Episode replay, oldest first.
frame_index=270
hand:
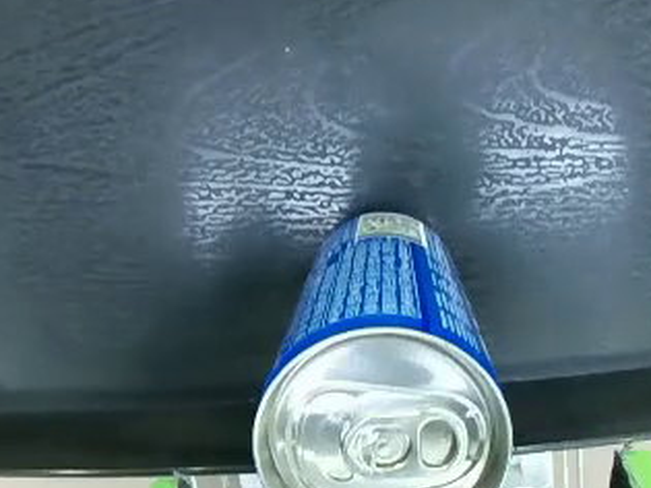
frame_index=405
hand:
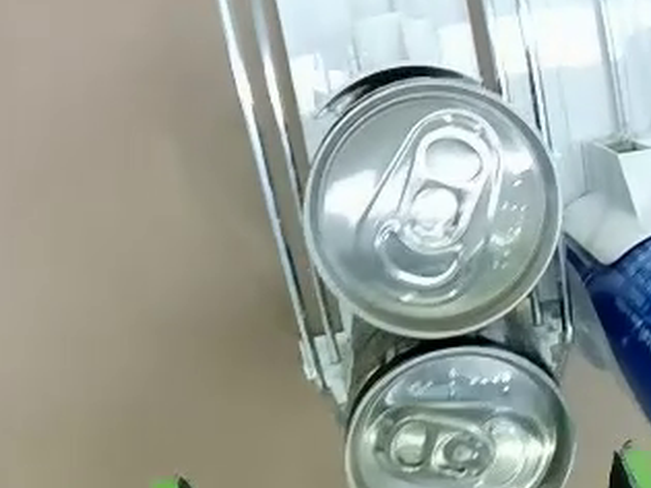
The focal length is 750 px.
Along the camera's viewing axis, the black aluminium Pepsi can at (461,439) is 0.160 m out.
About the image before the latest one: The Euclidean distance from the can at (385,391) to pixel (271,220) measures 0.151 m.
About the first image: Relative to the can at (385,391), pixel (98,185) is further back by 0.147 m.
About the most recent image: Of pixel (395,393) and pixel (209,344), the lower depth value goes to pixel (395,393).
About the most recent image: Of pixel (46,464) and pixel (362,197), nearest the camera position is pixel (362,197).
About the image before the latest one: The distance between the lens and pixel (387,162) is 0.271 m.
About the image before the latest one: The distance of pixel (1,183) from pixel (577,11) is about 0.233 m.
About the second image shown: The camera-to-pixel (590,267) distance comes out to 0.218 m.
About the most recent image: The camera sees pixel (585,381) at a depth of 0.290 m.
